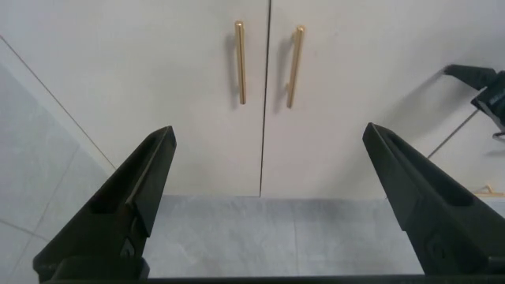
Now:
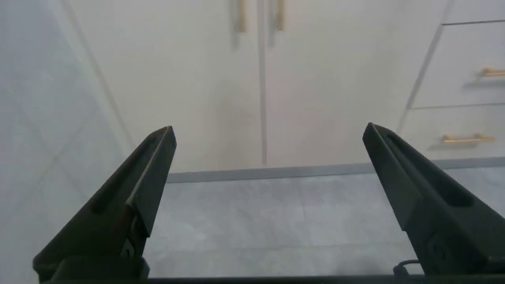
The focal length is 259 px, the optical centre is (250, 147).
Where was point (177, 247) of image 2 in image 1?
[169, 270]
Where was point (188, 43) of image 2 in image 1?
[177, 102]
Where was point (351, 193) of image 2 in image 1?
[344, 221]
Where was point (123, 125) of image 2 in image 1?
[108, 160]
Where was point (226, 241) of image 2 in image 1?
[216, 268]
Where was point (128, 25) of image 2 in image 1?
[101, 82]
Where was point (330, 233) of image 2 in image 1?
[317, 267]
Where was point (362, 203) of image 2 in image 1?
[353, 233]
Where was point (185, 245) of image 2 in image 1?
[177, 269]
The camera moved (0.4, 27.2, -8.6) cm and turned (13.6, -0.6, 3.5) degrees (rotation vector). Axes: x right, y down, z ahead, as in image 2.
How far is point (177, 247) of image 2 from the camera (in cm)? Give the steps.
Same point in image 1: (169, 270)
Lens distortion: small
Without the rotation = (169, 270) rotated by (-13.6, 0.6, -3.5) degrees = (170, 362)
Disparity in y = 362 - 247 = 115 px
Pixels from centre = 362 - 147 = 215 px
Depth = (focal length · move down - pixels from centre · move ahead) / disparity = (259 · 27.2 - 215 · (-8.6)) / 115 = (7044.8 - (-1849)) / 115 = 8893.8 / 115 = 77.3 cm
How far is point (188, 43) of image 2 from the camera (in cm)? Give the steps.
Same point in image 1: (177, 102)
Lens distortion: small
Without the rotation = (177, 102) rotated by (-13.6, 0.6, -3.5) degrees = (180, 168)
Disparity in y = 168 - 43 = 125 px
Pixels from centre = 168 - 147 = 21 px
Depth = (focal length · move down - pixels from centre · move ahead) / disparity = (259 · 27.2 - 21 · (-8.6)) / 125 = (7044.8 - (-180.6)) / 125 = 7225.4 / 125 = 57.8 cm
